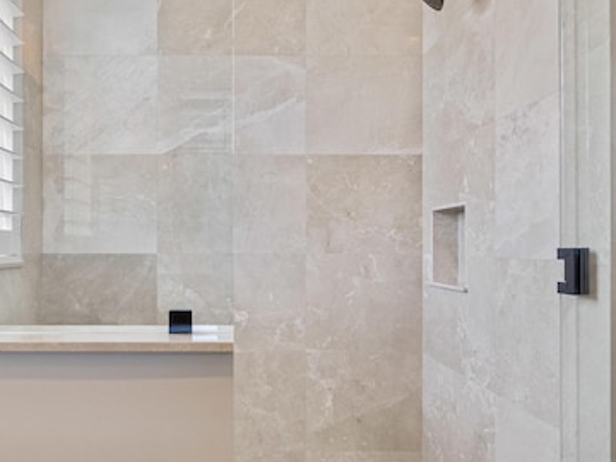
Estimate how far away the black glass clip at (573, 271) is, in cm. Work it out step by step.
Endpoints: (573, 247), (573, 295)
Actual size ≈ 8.8 cm
Size in pixels = 295 − 247 = 48 px
Focal length ≈ 610 px
Depth = focal length × actual size / size in pixels = 610 × 8.8 / 48 = 111.8 cm
